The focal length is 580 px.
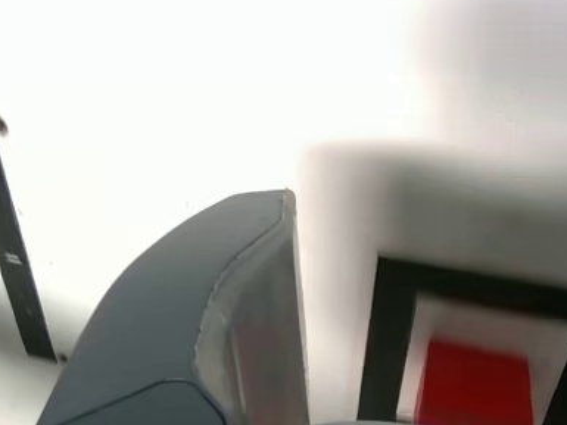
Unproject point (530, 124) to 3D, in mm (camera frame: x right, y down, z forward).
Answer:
(80, -28, 186)

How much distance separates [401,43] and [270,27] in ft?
0.144

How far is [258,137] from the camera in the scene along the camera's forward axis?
21.6 cm

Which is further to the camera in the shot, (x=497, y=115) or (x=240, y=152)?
(x=240, y=152)

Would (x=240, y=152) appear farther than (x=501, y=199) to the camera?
Yes

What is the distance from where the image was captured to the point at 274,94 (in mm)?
207

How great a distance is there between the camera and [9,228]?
278mm

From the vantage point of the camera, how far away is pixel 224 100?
0.214 m

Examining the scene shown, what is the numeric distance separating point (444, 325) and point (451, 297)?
14 millimetres

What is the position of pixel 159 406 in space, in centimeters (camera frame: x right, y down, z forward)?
(-1.6, 2.5, 7.2)

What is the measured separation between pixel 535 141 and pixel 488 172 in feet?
0.059

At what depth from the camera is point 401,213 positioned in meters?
0.214

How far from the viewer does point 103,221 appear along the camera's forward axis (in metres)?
0.258

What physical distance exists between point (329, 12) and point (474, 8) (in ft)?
0.147

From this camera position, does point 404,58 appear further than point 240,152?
No

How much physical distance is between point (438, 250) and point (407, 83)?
65mm

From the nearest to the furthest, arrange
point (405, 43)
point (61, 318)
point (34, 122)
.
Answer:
point (405, 43) < point (34, 122) < point (61, 318)

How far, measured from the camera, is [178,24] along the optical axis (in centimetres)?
20.5

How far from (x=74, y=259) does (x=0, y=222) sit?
4.1 centimetres

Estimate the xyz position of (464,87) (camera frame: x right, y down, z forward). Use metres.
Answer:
(0.058, -0.040, 0.187)

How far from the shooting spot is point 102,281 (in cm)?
27.6

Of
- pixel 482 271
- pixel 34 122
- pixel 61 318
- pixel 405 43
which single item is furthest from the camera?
pixel 61 318

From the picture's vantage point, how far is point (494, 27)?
17.6cm
